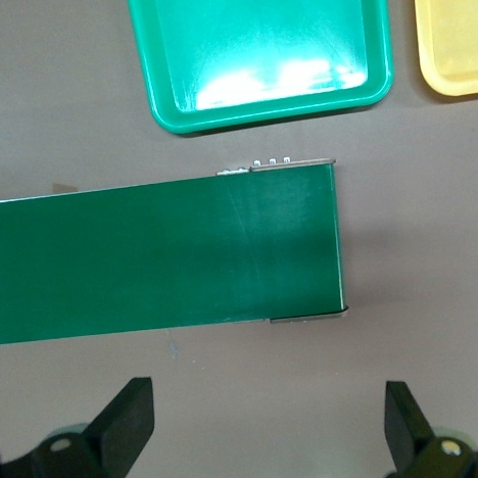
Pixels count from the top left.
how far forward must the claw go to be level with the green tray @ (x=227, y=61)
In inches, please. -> 11.2 inches or so.
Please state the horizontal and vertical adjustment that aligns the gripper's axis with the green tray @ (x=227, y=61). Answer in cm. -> You'd move 6.3 centimetres left and 22.6 centimetres up.
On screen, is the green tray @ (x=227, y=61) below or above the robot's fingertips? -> In the image, the green tray @ (x=227, y=61) is above the robot's fingertips.
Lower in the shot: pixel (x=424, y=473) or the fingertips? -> In the shot, pixel (x=424, y=473) appears lower than the fingertips.
